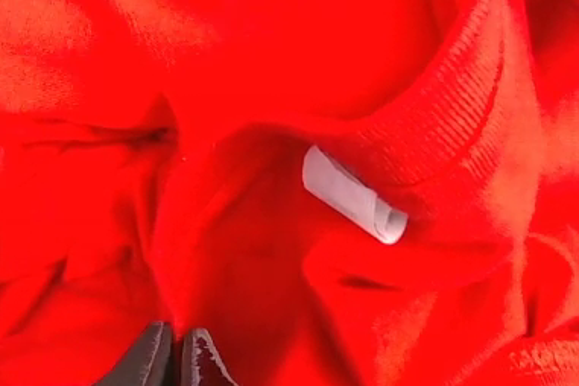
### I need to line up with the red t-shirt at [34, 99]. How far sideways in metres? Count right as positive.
-0.036

